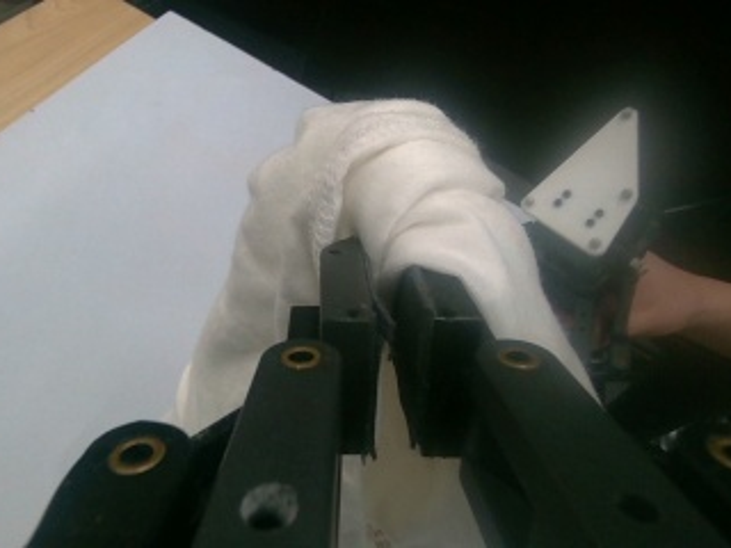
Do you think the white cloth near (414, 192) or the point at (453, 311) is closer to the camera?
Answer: The point at (453, 311).
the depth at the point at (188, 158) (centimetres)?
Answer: About 40.6 centimetres.
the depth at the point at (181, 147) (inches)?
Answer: About 16.1 inches.
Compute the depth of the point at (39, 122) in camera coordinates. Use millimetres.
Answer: About 371 millimetres.
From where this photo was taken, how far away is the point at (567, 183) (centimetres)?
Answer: About 29.2 centimetres.
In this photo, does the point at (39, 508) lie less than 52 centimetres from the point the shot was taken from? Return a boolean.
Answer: True
